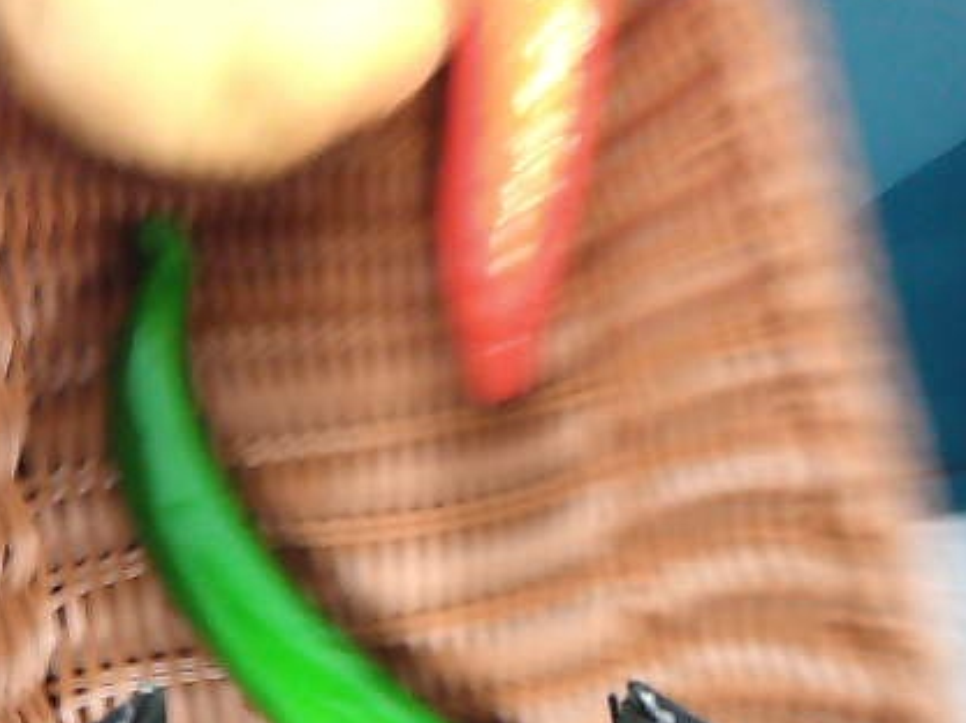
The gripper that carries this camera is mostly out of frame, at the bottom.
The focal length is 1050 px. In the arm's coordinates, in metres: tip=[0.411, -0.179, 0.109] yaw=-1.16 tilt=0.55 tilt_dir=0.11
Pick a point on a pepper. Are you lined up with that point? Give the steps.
Pepper: at (311, 673)
Where the gripper would land: (335, 708)
Gap right in the image: about -0.004 m
Gap up in the image: about 0.007 m
Image right, in the arm's axes = (cos(yaw), sin(yaw)) = (cos(-1.16), sin(-1.16)) = (0.399, -0.917)
Image up, in the arm's axes = (-sin(yaw), cos(yaw)) = (0.917, 0.399)
Move = gap right * image right + gap up * image up = -0.004 * (0.399, -0.917) + 0.007 * (0.917, 0.399) = (0.005, 0.006) m
Goal = tip + move = (0.411, -0.179) + (0.005, 0.006) = (0.416, -0.173) m
Length of the move = sqrt(0.005^2 + 0.006^2) = 0.008 m
Lined up (within 0.02 m)? 0.008 < 0.02, so yes
